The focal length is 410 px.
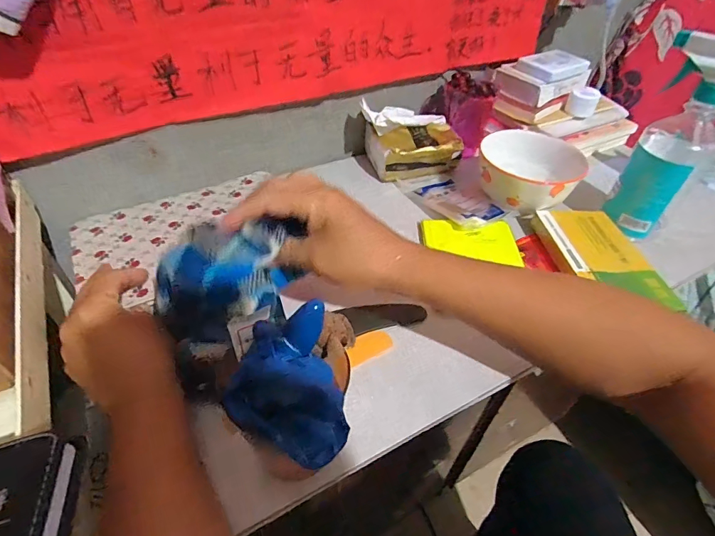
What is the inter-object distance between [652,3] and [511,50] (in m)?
0.327

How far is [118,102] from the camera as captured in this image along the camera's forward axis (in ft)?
1.389

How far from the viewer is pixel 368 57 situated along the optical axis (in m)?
0.529

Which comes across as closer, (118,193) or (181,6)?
(181,6)

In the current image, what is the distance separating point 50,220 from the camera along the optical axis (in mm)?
466

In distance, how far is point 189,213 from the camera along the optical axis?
1.621ft

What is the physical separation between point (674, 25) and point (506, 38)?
37.4 centimetres

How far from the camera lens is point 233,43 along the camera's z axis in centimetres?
44.6

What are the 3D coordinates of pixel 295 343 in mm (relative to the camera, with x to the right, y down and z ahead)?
(-37, 45, 240)

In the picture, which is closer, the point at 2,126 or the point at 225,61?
the point at 2,126

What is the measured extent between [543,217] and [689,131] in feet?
0.551

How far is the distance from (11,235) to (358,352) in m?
0.313

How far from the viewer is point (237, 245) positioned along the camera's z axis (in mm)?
306

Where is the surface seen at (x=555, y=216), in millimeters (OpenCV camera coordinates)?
(240, -62, 492)

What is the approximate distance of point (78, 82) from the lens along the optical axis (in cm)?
39.7

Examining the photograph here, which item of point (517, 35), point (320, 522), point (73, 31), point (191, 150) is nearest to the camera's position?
point (73, 31)

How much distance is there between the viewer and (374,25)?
511mm

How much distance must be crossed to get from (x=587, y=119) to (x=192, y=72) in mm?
558

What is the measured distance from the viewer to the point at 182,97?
0.455 meters

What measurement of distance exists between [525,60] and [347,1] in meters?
0.292

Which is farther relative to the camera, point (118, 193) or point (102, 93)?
point (118, 193)

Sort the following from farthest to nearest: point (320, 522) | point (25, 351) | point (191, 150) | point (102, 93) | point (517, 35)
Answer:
1. point (320, 522)
2. point (517, 35)
3. point (191, 150)
4. point (102, 93)
5. point (25, 351)

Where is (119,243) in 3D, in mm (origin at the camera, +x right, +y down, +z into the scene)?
(-262, -27, 447)
